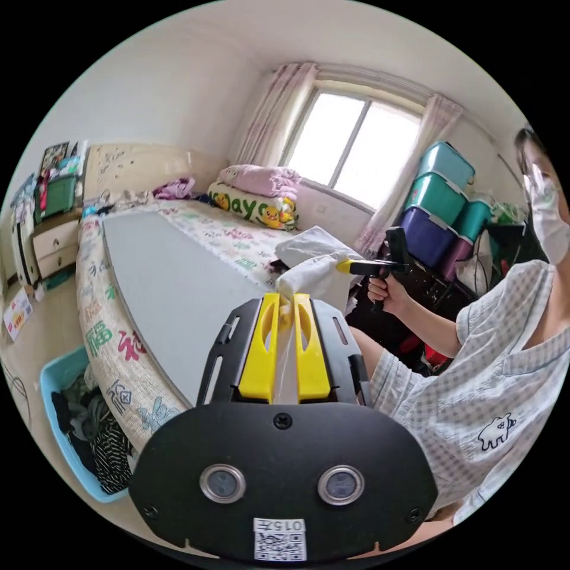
Could you estimate how far the spot at (174, 246) is from the camera?
[a] 44 centimetres [b] 29 centimetres [c] 67 centimetres
Answer: [c]
At what distance from the camera does the spot at (393, 159) appear?
[a] 122 centimetres [b] 60 centimetres [c] 514 centimetres [d] 251 centimetres
Answer: [a]
Assess if the spot at (351, 360) is at a larger distance from the camera than the spot at (219, 313).
[a] No [b] Yes
Answer: [a]
camera-to-spot at (411, 376) minus camera-to-spot at (345, 373)?
[a] 52 centimetres [b] 34 centimetres [c] 14 centimetres [d] 22 centimetres
Answer: [b]
what is distance of the spot at (191, 161) to the camera
[a] 148 centimetres [b] 259 centimetres
Answer: [a]
